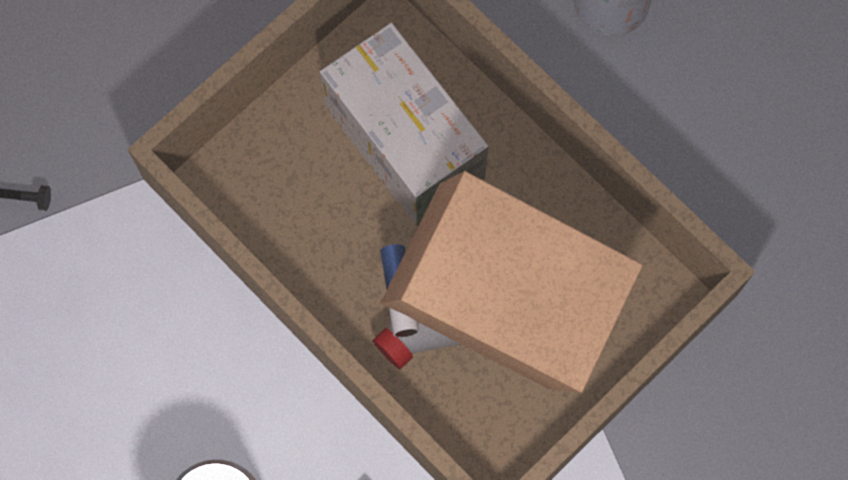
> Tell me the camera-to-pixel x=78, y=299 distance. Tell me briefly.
1.3 m.
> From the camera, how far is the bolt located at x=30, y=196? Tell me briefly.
1.3 m.
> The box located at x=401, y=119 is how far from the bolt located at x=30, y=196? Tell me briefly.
roughly 0.3 m
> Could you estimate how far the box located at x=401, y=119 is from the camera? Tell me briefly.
Around 1.2 m.
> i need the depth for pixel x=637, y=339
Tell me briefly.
1.3 m or so.
